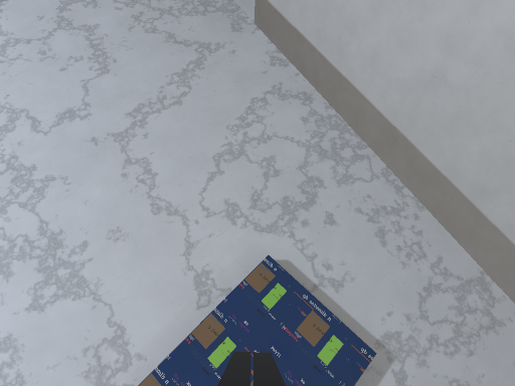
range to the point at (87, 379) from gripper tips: 0.32 m
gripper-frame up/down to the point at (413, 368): Down 0.13 m
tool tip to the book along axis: 0.25 m
